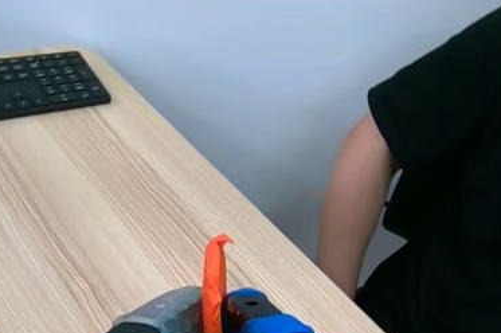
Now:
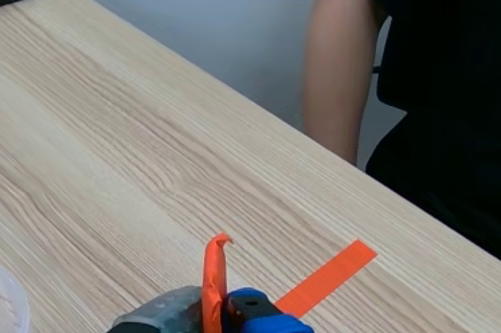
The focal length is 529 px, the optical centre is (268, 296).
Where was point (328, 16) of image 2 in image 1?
[352, 163]
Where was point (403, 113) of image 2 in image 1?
[404, 241]
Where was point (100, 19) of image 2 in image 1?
[164, 133]
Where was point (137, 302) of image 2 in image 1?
out of view
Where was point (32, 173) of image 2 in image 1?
[95, 267]
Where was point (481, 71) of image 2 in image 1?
[468, 237]
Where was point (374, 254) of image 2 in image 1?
out of view
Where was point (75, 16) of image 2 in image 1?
[144, 127]
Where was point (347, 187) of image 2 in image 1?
[346, 321]
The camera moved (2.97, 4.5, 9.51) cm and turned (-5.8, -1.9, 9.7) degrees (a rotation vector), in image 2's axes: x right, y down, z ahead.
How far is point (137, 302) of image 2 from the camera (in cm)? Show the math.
Same point in image 1: out of view, so can't triangulate
Depth by eye ~ 34.6 cm
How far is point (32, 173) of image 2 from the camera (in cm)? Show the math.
Same point in image 1: (95, 267)
Lens distortion: small
Without the rotation = (95, 267) rotated by (5.8, 1.9, -9.7) degrees = (106, 242)
Shift in x = 106 - 32 = 74 px
Pixels from centre = 106 - 268 = -162 px
Depth = (focal length * move right - pixels from centre * move ahead) / shift = (529 * 2.97 - (-162) * 9.51) / 74 = (1571.13 - (-1540.62)) / 74 = 3111.75 / 74 = 42.1 cm
